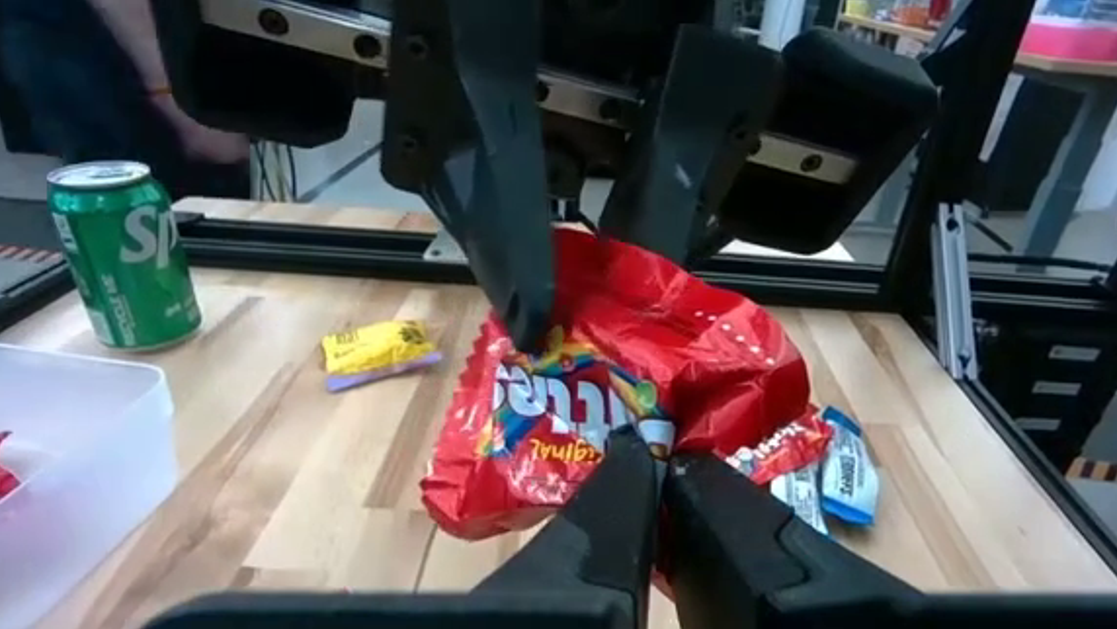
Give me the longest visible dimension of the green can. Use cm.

13cm

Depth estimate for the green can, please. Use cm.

41cm

